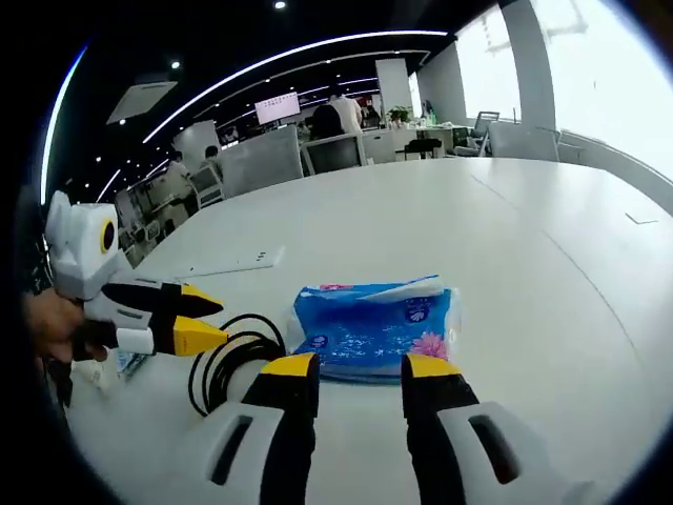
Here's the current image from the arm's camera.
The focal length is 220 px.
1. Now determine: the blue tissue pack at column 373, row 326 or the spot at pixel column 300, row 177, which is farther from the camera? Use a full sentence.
From the camera's viewpoint, the farther of the blue tissue pack at column 373, row 326 and the spot at pixel column 300, row 177 is the spot at pixel column 300, row 177.
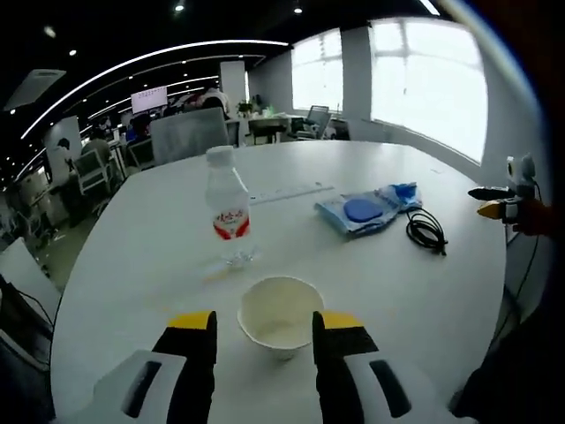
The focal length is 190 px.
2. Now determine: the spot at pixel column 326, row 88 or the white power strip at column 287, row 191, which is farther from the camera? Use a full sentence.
From the camera's viewpoint, the farther of the spot at pixel column 326, row 88 and the white power strip at column 287, row 191 is the spot at pixel column 326, row 88.
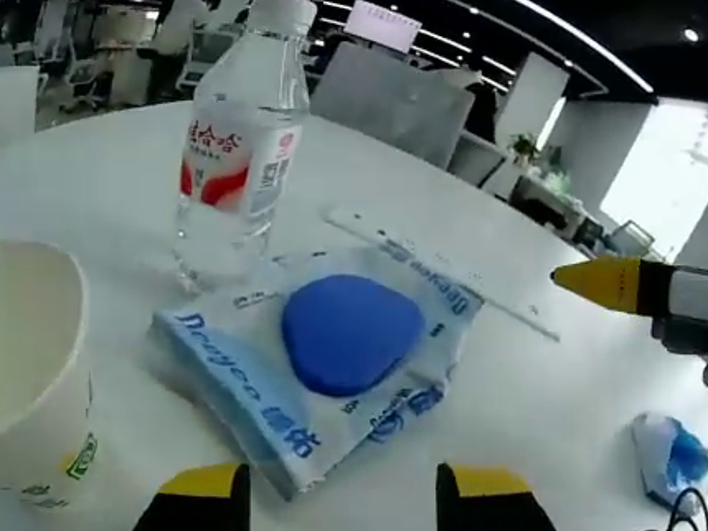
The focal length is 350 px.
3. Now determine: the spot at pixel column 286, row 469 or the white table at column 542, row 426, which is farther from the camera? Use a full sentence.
From the camera's viewpoint, the farther of the spot at pixel column 286, row 469 and the white table at column 542, row 426 is the white table at column 542, row 426.
